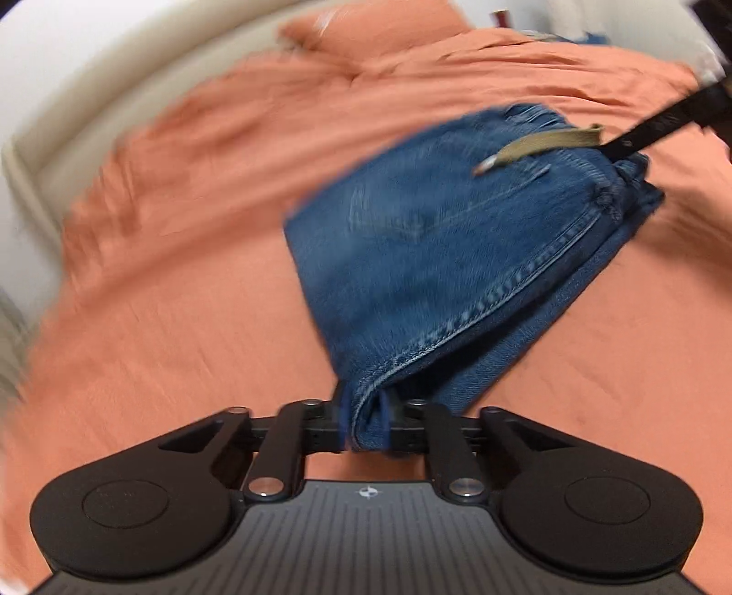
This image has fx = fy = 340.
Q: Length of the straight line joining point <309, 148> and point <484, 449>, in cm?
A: 53.9 centimetres
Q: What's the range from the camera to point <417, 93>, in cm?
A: 56.9 centimetres
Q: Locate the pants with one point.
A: <439, 256>
